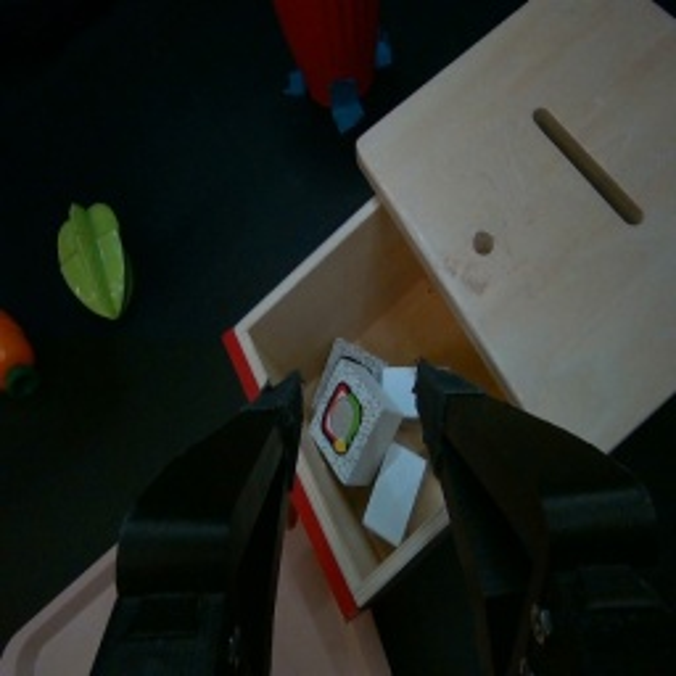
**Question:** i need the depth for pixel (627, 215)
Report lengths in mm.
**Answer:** roughly 169 millimeters

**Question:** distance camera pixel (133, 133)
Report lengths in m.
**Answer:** roughly 0.426 meters

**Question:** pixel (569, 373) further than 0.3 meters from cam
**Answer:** no

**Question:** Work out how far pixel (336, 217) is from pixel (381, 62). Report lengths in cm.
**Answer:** roughly 11.9 centimeters

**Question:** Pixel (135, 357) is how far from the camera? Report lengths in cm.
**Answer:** roughly 33.3 centimeters

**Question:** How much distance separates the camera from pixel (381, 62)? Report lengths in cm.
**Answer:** roughly 36.1 centimeters

